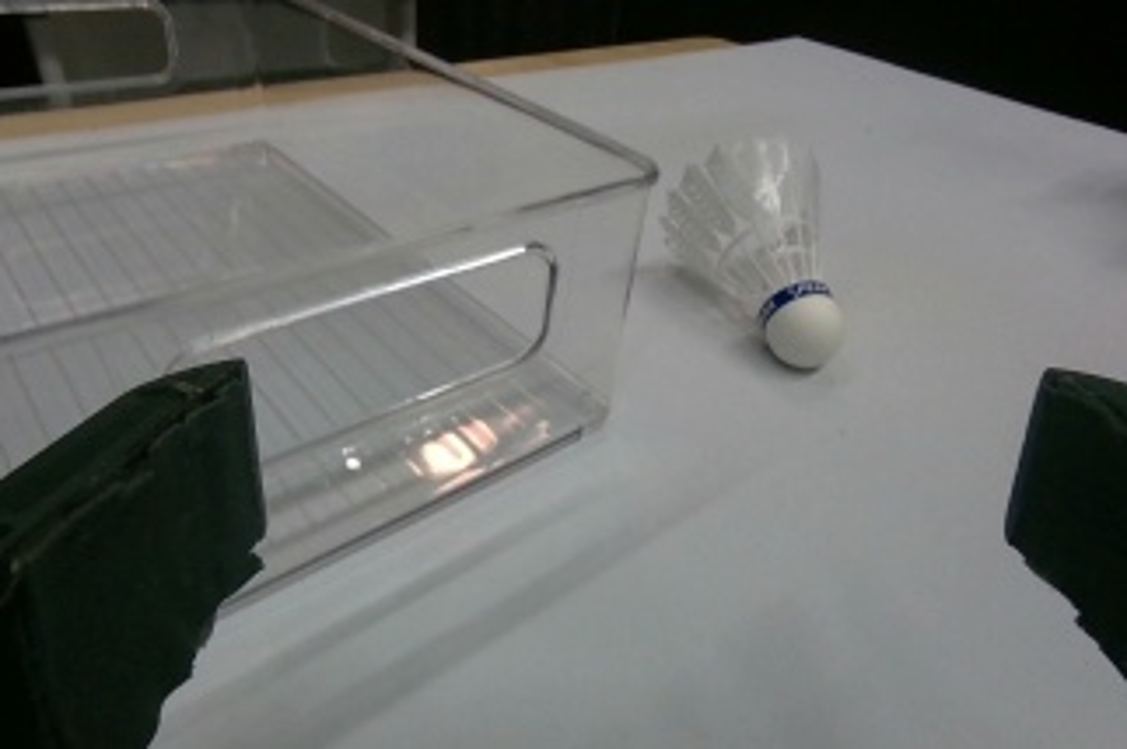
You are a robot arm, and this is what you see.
The length of the white plastic shuttlecock at (740, 222) is about 7.2 cm.
Edge to edge, the white plastic shuttlecock at (740, 222) spans 4.9 cm.
The distance from the camera to the white plastic shuttlecock at (740, 222) is 27.0 cm.
